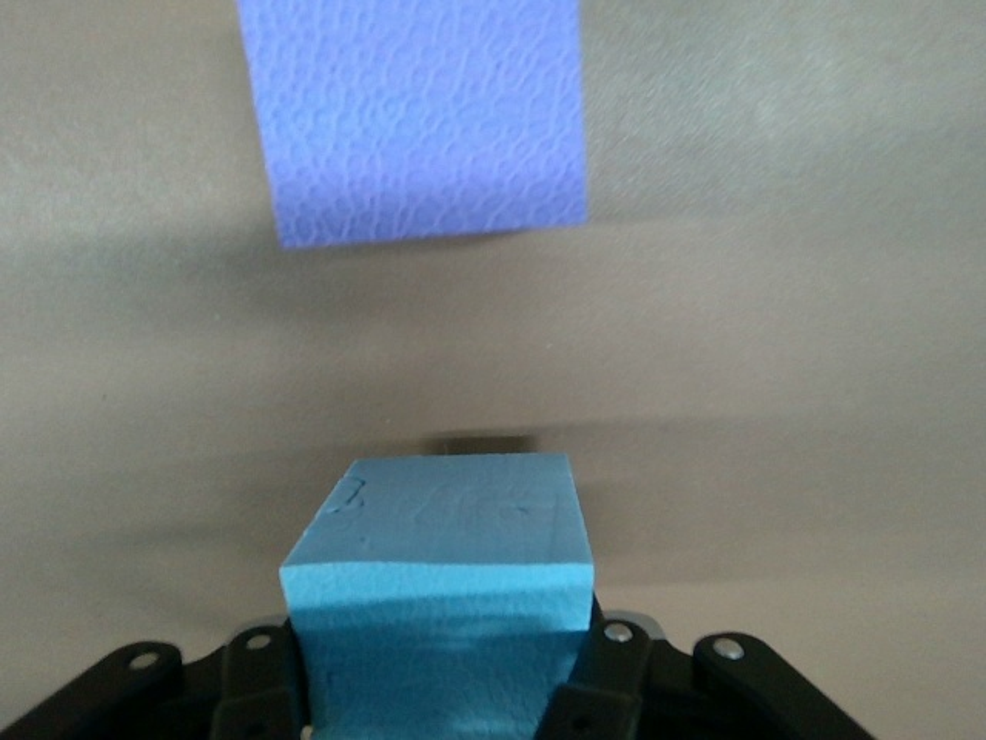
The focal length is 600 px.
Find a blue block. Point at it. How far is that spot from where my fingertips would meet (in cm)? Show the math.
Where the fingertips would meet: at (457, 589), depth ≈ 16.4 cm
Blue block: at (436, 581), depth ≈ 11.2 cm
Ahead = object depth − fingertip depth = 11.2 − 16.4 = -5.2 cm
Right of the fingertips ≈ 0.0 cm
Down from the fingertips ≈ -2.0 cm
Total distance = √(ahead² + right² + down²) = √((-5.2)² + 0.0² + (-2.0)²) = 5.6 cm
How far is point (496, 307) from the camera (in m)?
0.175
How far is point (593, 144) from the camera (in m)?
0.162
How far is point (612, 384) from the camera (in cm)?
18.1
